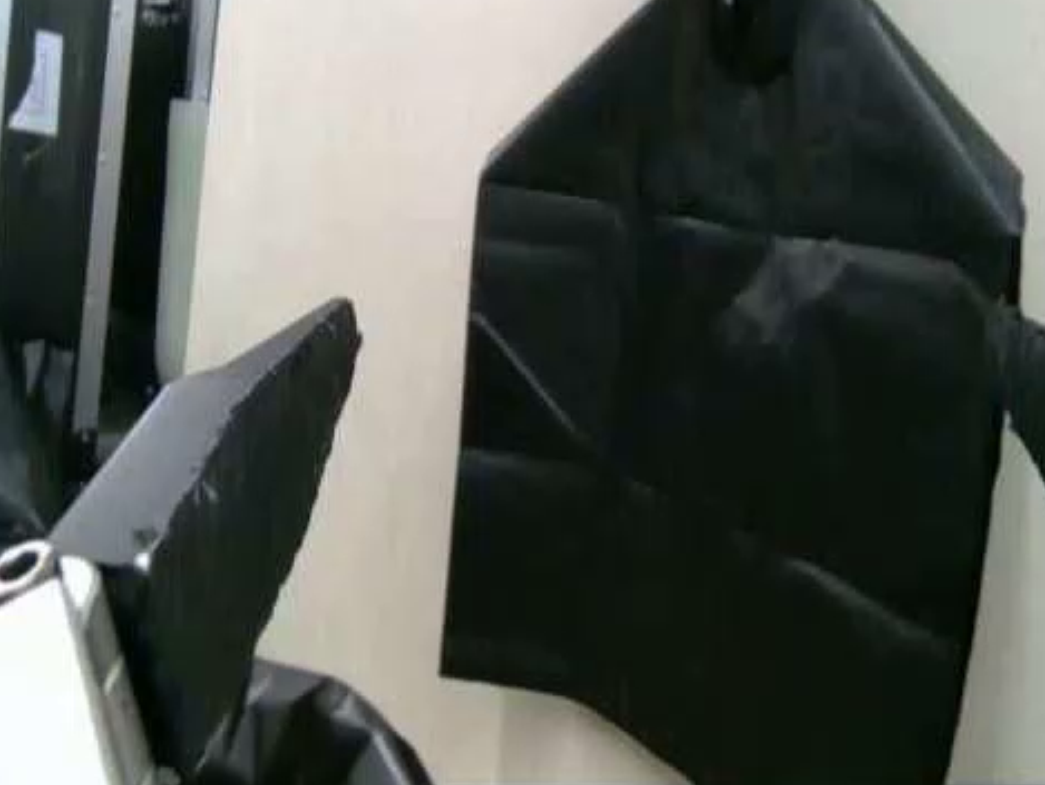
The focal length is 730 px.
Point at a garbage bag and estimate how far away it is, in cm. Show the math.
Position in the image: (754, 226)
Opposite edges: (475, 259), (981, 301)
Apparent span = √((981 − 475)² + (301 − 259)²) = 508 px
Physical span ≈ 26.6 cm
Distance from the camera = focal length × physical span / apparent span = 730 × 26.6 / 508 = 38.2 cm
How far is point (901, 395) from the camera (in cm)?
31.3
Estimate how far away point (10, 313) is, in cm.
100.3
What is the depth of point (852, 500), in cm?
32.8
